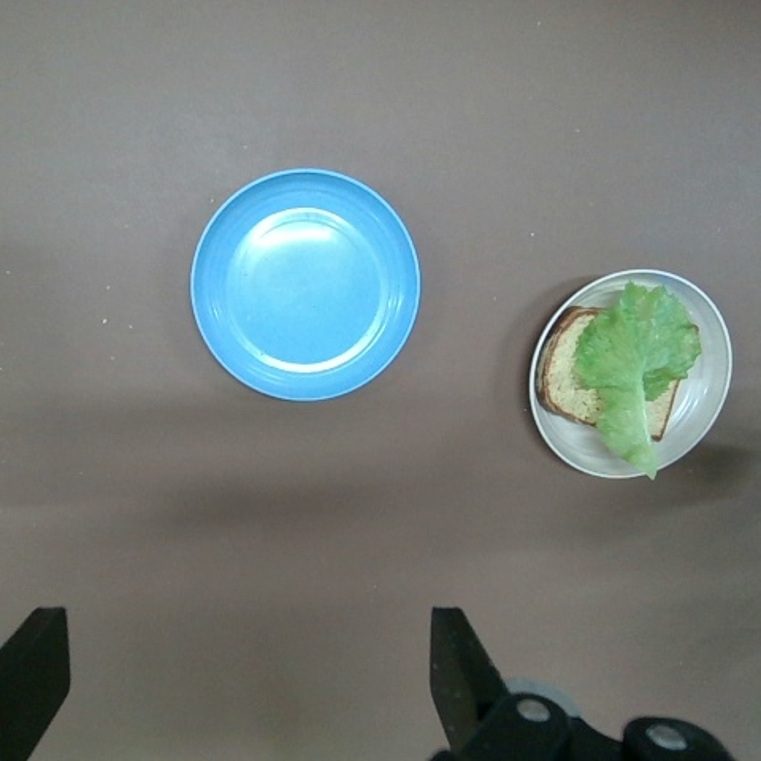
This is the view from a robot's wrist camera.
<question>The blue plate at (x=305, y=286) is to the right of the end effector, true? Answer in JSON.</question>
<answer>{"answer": true}</answer>
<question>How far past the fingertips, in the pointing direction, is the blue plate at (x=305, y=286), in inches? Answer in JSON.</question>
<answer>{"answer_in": 15.6}</answer>
